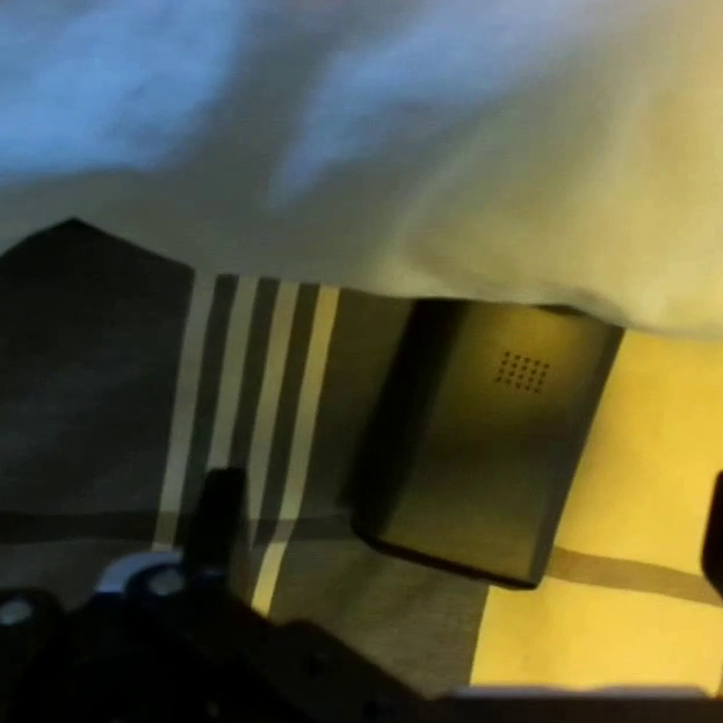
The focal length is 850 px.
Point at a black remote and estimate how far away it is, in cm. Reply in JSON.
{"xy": [493, 460], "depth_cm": 20.8}
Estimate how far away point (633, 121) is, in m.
0.128
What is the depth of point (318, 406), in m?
0.217
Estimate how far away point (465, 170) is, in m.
0.130
